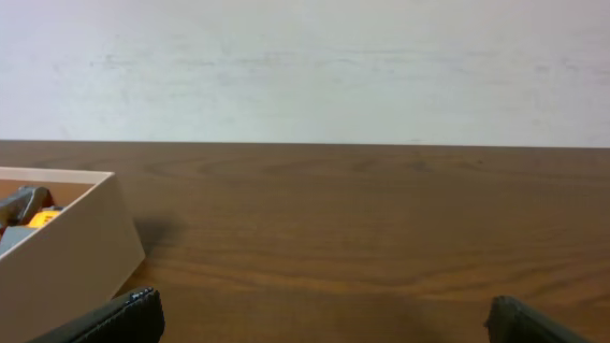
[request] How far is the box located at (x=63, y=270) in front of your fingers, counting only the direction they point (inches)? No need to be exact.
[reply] Roughly 5 in.
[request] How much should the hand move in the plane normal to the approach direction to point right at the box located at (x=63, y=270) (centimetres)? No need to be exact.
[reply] Left: 20 cm and down: 9 cm.
